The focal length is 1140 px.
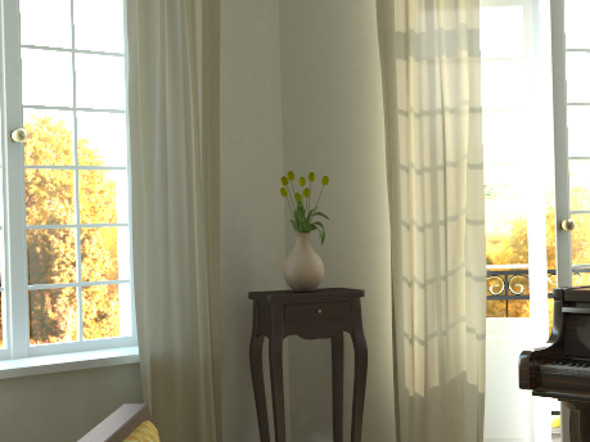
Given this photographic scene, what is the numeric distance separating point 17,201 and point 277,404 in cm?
159

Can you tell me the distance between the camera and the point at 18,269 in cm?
539

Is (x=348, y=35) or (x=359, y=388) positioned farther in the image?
(x=348, y=35)

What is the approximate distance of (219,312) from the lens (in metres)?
5.58

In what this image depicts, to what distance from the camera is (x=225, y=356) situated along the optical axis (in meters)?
5.85

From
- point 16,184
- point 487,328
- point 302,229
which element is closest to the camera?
point 16,184

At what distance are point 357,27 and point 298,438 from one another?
2230mm

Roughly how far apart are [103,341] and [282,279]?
102cm

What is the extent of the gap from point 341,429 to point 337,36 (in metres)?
2.09

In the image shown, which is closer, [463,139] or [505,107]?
[463,139]

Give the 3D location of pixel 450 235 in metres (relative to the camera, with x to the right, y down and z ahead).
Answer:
(0.81, 0.08, 5.94)

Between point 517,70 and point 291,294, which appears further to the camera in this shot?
point 517,70

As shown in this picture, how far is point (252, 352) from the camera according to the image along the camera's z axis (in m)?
5.81

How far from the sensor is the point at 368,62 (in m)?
6.10

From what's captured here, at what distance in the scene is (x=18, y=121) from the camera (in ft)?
17.7

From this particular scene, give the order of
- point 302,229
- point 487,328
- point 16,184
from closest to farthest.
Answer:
point 16,184 → point 302,229 → point 487,328

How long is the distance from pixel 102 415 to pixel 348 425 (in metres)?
1.43

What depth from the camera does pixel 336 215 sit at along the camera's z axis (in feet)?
20.1

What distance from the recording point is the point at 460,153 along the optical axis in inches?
235

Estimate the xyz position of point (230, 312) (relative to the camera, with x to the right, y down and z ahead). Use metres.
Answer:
(-0.33, 0.47, 5.87)

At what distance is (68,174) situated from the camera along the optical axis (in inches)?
221

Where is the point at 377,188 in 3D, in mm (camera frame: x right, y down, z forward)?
(440, -175, 6103)

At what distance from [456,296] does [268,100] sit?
1437mm
